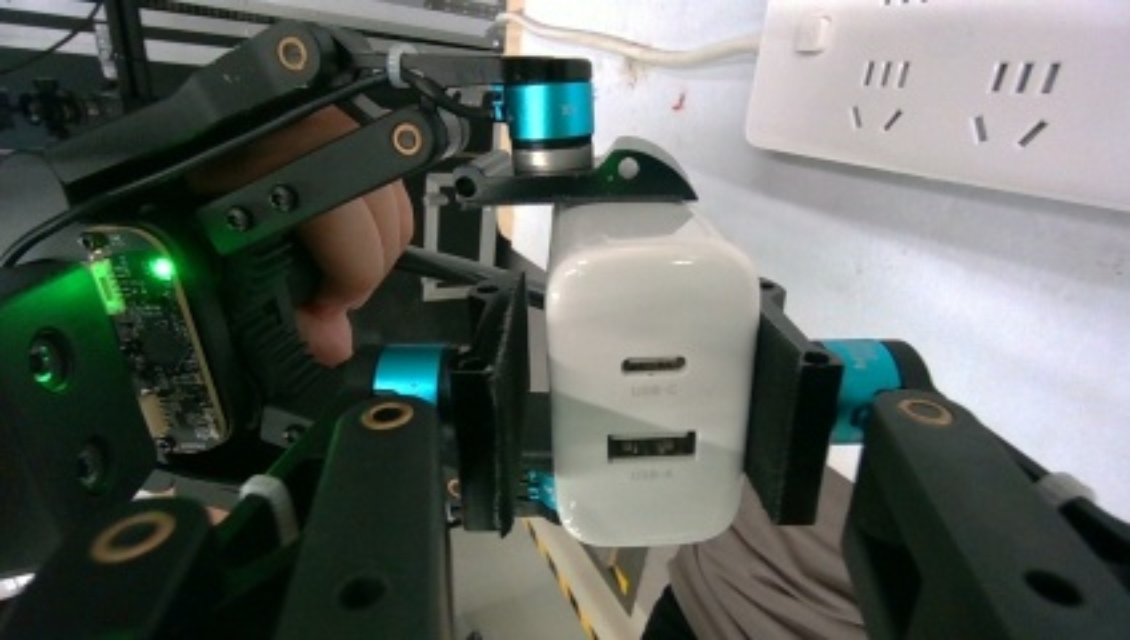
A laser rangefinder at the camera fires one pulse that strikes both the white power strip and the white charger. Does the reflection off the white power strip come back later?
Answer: Yes
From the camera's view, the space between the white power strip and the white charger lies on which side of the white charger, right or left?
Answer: Right
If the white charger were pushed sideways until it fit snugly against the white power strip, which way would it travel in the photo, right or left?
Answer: Right
